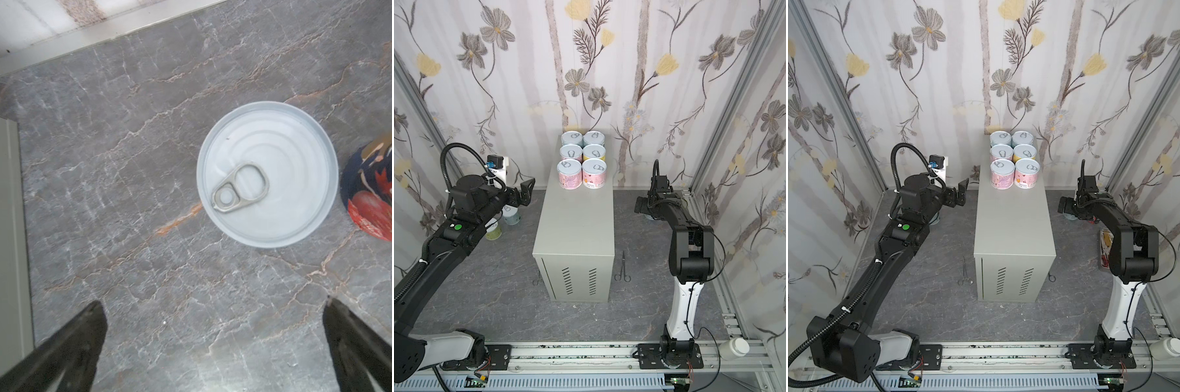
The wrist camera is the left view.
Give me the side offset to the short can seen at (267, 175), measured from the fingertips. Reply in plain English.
The arm's lateral step to align the jaws with the short can seen at (267, 175) is 3.3 cm to the right.
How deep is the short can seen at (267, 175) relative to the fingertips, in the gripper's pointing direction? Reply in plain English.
Along the gripper's pointing direction, the short can seen at (267, 175) lies ahead of the fingertips by 5.7 cm.
